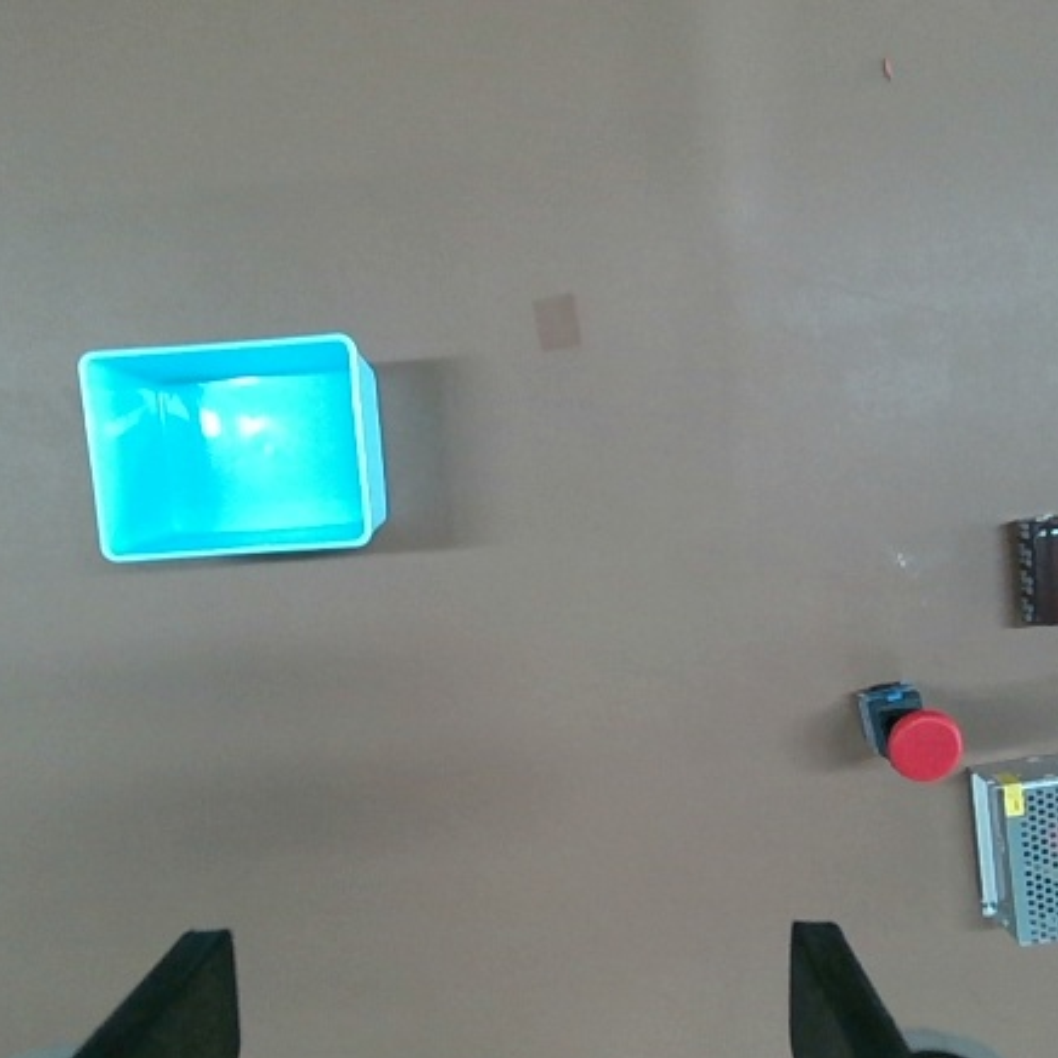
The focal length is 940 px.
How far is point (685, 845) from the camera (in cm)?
57.7
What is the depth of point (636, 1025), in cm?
59.3
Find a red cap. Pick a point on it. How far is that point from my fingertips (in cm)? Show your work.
Where the fingertips would meet: at (518, 948), depth ≈ 16.4 cm
Red cap: at (923, 741), depth ≈ 49.0 cm
Forward = object depth - fingertip depth = 49.0 - 16.4 = 32.6 cm
Right of the fingertips ≈ 19.1 cm
Down from the fingertips ≈ 1.5 cm
Straight-line distance = √(forward² + right² + down²) = √(32.6² + 19.1² + 1.5²) = 37.8 cm
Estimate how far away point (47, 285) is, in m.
0.54
